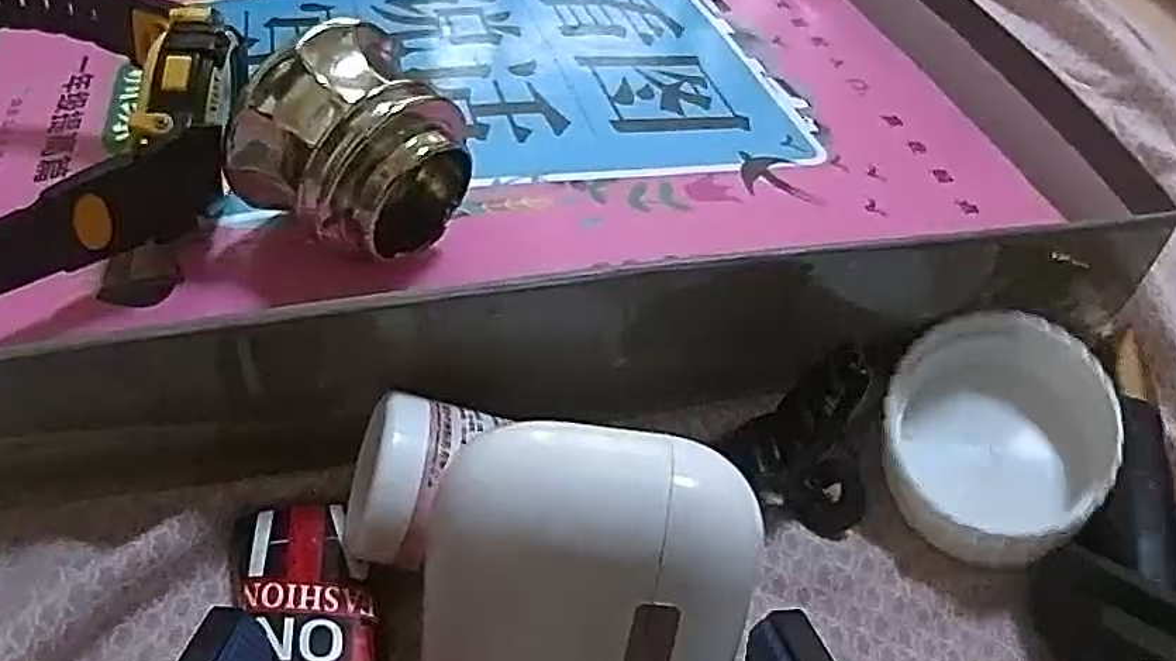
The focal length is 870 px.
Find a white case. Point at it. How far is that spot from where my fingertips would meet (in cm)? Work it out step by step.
Where the fingertips would meet: at (515, 622), depth ≈ 13.1 cm
White case: at (588, 587), depth ≈ 10.5 cm
Forward = object depth - fingertip depth = 10.5 - 13.1 = -2.6 cm
Right of the fingertips ≈ 0.9 cm
Down from the fingertips ≈ -1.1 cm
Straight-line distance = √(forward² + right² + down²) = √((-2.6)² + 0.9² + (-1.1)²) = 3.0 cm
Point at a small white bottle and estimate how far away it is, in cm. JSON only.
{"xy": [397, 474], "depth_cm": 12.4}
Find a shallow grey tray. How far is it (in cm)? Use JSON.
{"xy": [390, 361], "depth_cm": 13.3}
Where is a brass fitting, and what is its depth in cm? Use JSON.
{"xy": [348, 150], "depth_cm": 14.4}
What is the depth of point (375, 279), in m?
0.168
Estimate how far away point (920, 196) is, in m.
0.200
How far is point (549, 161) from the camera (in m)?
0.195
